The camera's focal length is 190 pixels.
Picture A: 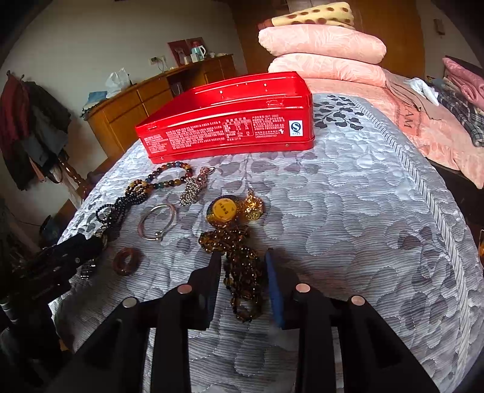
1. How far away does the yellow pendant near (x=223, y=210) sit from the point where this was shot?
0.156 m
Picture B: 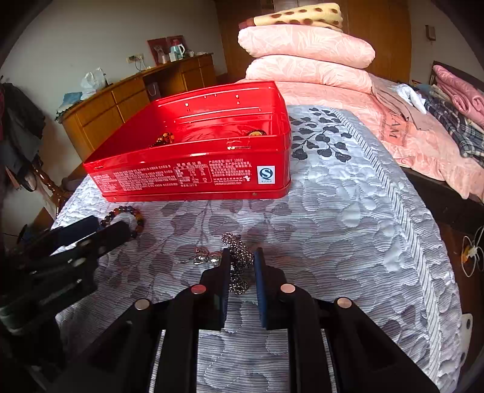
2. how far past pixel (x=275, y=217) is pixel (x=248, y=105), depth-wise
0.153 m
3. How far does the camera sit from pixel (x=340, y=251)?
0.133 m
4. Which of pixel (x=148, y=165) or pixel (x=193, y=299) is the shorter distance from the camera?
pixel (x=193, y=299)
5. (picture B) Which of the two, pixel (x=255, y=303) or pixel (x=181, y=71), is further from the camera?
pixel (x=181, y=71)
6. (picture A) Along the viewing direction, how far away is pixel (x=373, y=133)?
0.212 m
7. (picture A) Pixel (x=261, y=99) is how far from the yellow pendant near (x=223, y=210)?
0.124 m
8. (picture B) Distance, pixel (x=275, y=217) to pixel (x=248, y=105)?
0.255 m
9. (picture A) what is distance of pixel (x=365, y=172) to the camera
0.163 m
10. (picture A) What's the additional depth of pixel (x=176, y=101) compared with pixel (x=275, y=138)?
0.115 m
